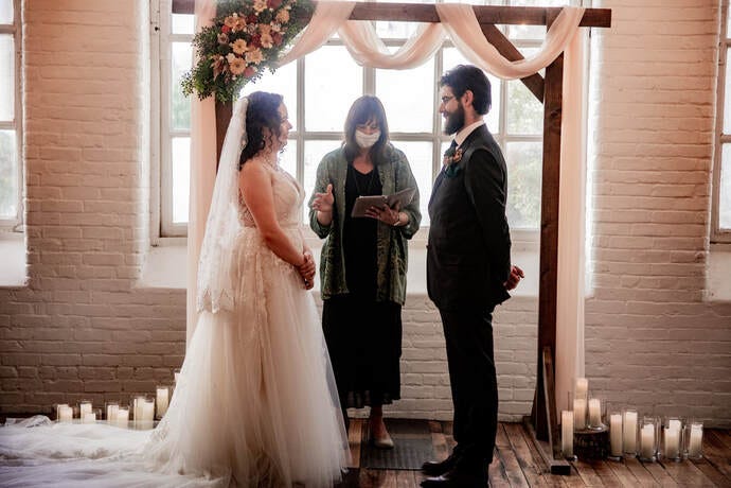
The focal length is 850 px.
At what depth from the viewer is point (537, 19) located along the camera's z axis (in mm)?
4141

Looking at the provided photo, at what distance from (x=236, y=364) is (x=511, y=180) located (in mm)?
2322

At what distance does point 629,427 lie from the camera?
4.24m

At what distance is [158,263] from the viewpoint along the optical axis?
16.5ft

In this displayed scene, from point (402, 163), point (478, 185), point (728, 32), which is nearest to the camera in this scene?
point (478, 185)

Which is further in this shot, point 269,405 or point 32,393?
point 32,393

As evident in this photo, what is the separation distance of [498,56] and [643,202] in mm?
1308

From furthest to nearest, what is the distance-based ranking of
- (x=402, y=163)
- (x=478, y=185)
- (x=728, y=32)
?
(x=728, y=32)
(x=402, y=163)
(x=478, y=185)

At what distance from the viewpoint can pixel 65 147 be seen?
4738mm

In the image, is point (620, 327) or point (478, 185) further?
point (620, 327)

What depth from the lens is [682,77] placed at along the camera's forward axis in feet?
15.4

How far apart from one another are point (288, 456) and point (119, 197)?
2002 mm

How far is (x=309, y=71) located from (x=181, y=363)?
1871 mm

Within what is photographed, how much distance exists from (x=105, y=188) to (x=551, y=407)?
269 centimetres

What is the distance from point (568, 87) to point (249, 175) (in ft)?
5.56

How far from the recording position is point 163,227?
5.17 metres

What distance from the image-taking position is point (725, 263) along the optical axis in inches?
197

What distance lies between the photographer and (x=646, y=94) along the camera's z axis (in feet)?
15.4

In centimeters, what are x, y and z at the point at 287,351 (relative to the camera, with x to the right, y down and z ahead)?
(-33, 45, 360)

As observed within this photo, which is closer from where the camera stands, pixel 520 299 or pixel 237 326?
pixel 237 326

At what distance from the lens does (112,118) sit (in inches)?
187

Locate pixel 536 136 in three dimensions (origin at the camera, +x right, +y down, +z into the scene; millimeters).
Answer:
(1030, -648, 5137)

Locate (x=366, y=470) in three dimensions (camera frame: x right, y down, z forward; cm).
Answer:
(0, 104, 392)
